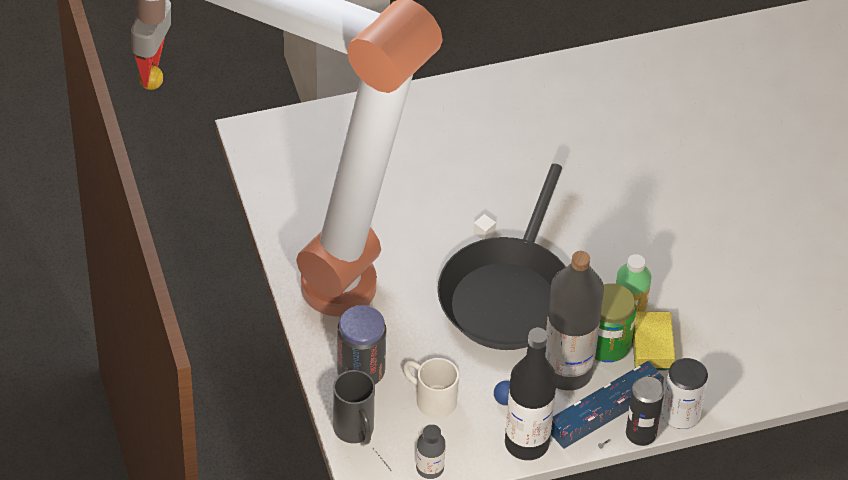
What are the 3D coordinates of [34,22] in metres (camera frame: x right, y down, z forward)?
(-0.884, -0.494, 6.011)

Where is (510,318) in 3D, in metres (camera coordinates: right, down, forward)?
(0.151, 0.137, 4.629)

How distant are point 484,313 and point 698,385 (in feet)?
1.42

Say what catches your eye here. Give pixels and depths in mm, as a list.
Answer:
- mug (435, 386): 4533 mm
- can (684, 393): 4412 mm

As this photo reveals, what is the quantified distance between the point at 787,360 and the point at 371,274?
0.74 meters

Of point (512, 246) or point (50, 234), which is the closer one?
point (512, 246)

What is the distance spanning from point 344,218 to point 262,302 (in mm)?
1129

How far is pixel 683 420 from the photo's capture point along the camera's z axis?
14.670 feet

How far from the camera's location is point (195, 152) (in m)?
5.78

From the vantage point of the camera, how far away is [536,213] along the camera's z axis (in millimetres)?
4713

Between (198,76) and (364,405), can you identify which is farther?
(198,76)

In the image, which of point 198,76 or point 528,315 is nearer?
point 528,315

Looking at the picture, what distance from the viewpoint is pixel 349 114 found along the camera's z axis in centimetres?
492.1

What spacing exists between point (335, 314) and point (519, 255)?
0.35 m

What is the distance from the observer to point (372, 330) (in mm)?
4437

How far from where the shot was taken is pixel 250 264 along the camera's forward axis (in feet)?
18.34

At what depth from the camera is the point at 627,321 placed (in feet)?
14.76

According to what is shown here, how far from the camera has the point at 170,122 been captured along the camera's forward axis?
583.4 centimetres
